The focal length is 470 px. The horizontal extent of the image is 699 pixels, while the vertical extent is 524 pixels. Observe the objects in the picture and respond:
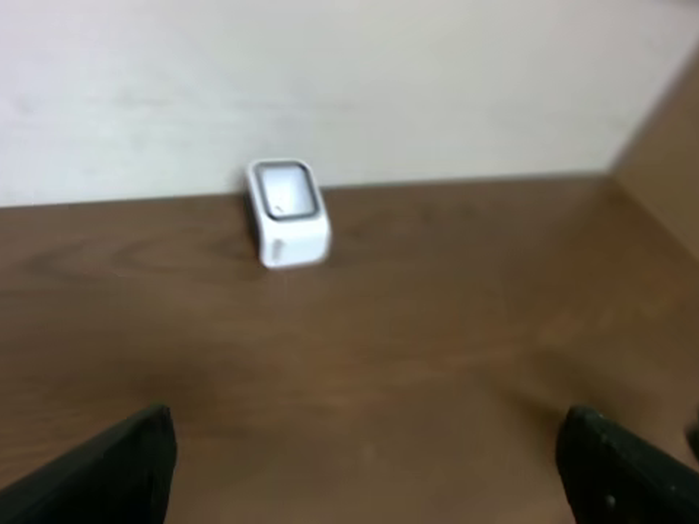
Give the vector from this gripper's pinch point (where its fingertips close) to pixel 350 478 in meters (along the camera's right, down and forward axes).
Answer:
(-0.001, 0.176, 0.362)

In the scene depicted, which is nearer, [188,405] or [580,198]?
[188,405]

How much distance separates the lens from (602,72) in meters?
0.795

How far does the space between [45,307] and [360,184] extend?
1.523 ft

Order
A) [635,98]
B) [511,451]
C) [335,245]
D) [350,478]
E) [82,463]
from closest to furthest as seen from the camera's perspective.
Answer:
[82,463] → [350,478] → [511,451] → [335,245] → [635,98]

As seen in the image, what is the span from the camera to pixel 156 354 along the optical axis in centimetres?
49.6

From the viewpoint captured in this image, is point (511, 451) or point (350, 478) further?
point (511, 451)

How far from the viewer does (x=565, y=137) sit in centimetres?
89.0

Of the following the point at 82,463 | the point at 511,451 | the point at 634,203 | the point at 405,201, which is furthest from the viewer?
the point at 634,203

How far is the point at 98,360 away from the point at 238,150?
30.9 centimetres

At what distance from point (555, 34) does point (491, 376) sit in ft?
1.690

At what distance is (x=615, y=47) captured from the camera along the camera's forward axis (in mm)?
764

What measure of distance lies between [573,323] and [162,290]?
561 mm

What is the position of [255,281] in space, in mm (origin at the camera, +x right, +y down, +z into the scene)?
(-116, 24, 592)

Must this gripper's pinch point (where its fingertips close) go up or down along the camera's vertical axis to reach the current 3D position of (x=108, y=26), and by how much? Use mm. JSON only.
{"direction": "up", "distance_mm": 268}

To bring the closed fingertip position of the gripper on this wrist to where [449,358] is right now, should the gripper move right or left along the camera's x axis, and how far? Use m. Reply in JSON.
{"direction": "right", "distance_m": 0.123}

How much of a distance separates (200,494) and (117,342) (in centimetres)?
18.0

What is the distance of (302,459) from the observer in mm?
460

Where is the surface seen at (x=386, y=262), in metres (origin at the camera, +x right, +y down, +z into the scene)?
(0.053, 0.001, 0.671)

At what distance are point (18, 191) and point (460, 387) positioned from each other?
1.869 feet

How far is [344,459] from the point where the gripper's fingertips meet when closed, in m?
0.408

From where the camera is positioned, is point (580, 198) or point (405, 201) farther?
point (580, 198)

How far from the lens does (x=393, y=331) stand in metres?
0.593

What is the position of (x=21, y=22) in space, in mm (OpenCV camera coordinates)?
(-306, -223, 446)

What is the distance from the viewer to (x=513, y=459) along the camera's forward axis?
512 mm

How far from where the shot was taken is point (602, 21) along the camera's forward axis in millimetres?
713

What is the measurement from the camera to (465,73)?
2.254 ft
